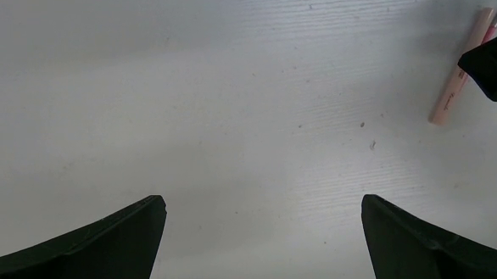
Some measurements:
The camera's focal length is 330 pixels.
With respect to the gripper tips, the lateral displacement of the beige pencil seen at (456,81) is 21.0 cm to the right.
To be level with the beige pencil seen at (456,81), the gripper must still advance 22.0 cm.
